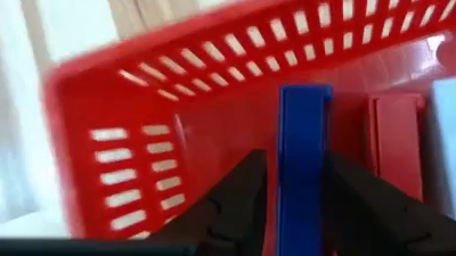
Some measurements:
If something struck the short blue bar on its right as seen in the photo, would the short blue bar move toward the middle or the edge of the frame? the middle
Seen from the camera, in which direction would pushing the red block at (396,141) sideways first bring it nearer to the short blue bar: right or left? left
